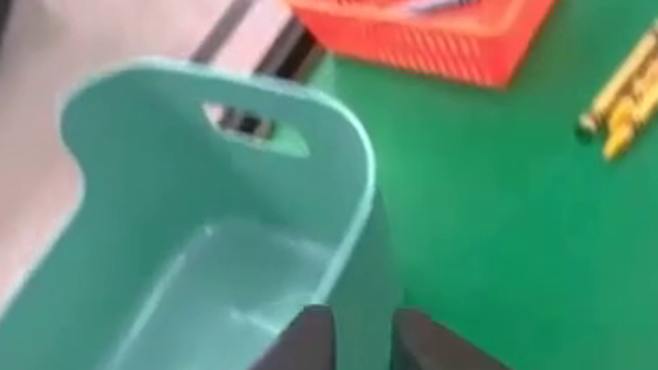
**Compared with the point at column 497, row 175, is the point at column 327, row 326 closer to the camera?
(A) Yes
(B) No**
(A) Yes

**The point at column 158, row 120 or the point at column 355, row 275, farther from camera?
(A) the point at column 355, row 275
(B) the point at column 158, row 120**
(B) the point at column 158, row 120

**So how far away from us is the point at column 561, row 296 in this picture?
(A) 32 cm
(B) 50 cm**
(A) 32 cm

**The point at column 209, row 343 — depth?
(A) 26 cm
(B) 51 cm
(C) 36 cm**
(C) 36 cm

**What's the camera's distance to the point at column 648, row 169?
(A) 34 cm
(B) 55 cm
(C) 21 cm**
(A) 34 cm

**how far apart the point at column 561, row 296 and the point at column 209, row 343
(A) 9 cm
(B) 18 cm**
(B) 18 cm

